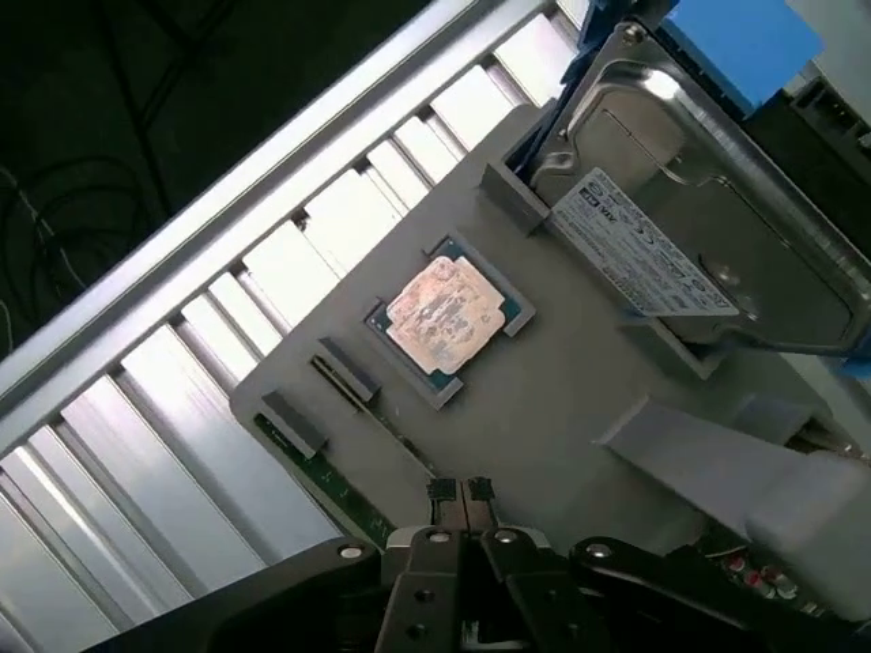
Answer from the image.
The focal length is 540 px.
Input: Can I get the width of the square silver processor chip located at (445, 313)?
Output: 1.9 in
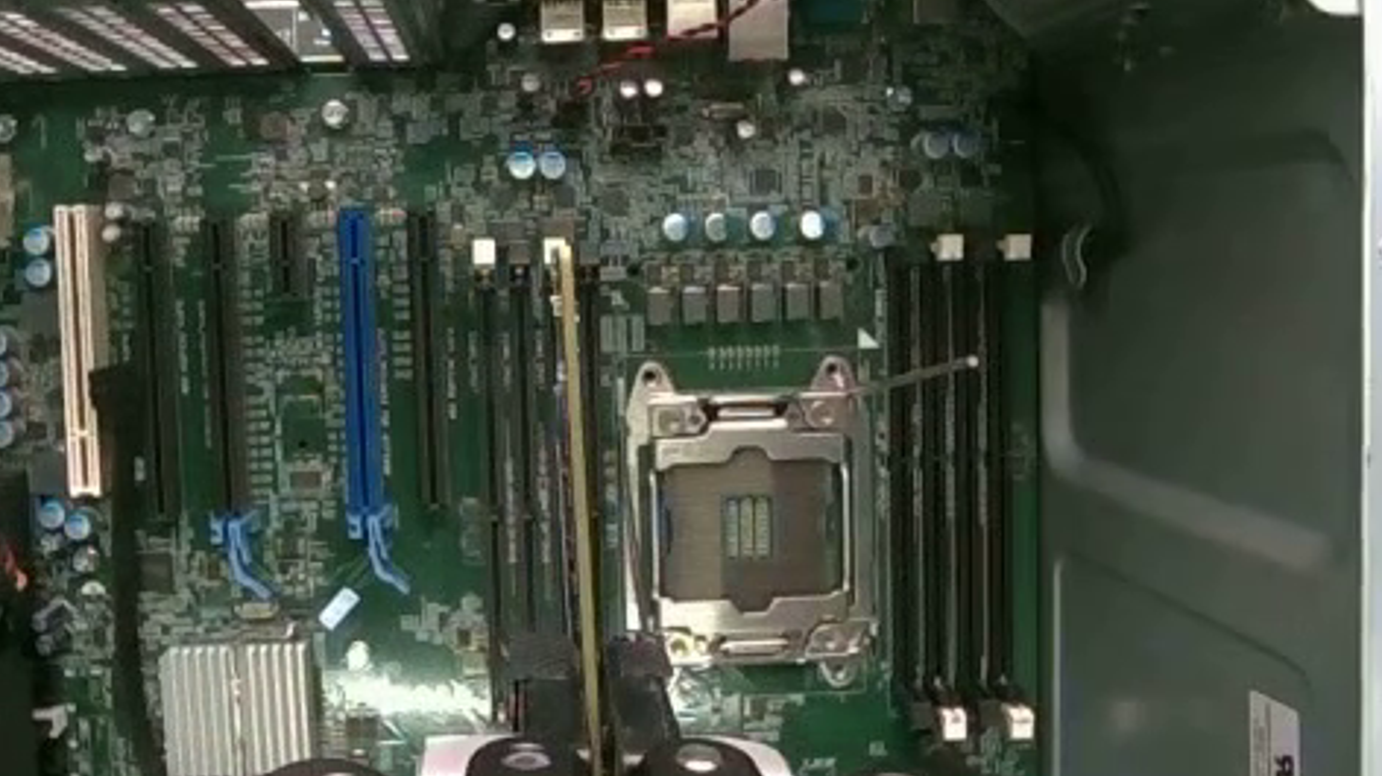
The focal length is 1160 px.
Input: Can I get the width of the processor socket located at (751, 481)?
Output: 2.9 in
